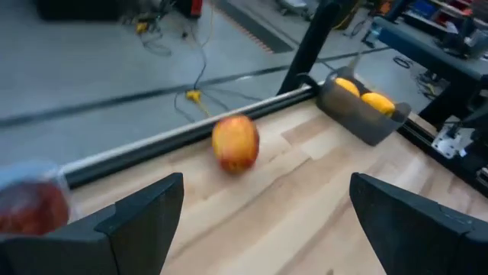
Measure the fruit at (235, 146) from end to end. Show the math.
Physical span: about 8.7 cm
Endpoints: (235, 116), (235, 173)
Span in the image = 173 - 116 = 57 px
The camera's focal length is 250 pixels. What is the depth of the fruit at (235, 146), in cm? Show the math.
Depth = focal length * physical span / span in the image = 250 * 8.7 / 57 = 38.2 cm
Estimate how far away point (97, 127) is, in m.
1.402
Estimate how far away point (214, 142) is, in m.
0.383
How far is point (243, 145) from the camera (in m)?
0.364
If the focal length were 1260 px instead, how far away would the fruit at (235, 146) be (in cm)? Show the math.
Depth = focal length * physical span / span in the image = 1260 * 8.7 / 57 = 192.3 cm
